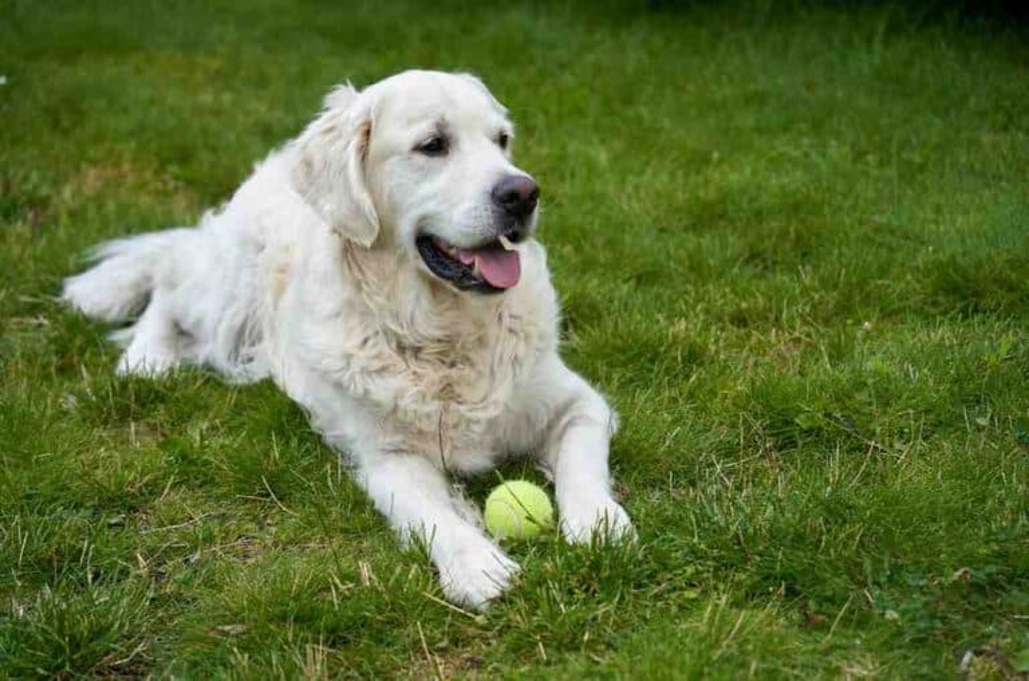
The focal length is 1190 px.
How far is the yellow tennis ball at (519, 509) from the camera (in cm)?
296.3
